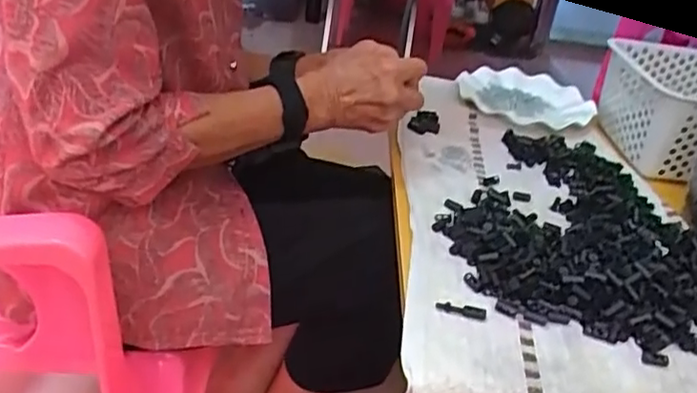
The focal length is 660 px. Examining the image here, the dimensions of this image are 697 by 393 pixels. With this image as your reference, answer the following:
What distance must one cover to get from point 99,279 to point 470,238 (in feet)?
1.120

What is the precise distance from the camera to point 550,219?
67.1cm

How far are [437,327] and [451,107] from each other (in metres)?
0.433

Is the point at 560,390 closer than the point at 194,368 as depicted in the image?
Yes

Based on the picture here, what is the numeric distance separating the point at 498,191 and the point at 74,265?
0.428m

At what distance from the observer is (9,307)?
2.072ft

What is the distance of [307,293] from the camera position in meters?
0.718

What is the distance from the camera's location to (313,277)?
705 mm

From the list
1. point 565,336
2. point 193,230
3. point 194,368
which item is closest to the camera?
point 565,336

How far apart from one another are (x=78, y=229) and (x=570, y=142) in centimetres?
59.8

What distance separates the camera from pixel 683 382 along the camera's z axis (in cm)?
50.2

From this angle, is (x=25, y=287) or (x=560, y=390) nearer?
(x=560, y=390)

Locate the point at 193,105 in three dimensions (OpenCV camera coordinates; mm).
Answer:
(-137, -80, 578)

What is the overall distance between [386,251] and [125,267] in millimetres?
267

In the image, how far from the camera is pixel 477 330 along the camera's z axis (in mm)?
524

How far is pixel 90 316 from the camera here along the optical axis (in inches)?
24.12

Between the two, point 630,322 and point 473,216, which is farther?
point 473,216

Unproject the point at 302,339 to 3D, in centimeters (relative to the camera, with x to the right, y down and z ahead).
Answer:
(-5.3, 16.6, 76.6)

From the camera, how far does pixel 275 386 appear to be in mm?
811

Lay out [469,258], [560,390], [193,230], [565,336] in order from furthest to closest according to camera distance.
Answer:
[193,230] > [469,258] > [565,336] > [560,390]

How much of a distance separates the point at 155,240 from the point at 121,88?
169mm

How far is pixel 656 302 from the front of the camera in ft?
1.814

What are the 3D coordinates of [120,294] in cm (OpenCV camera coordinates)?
(-21.9, 9.4, 63.1)
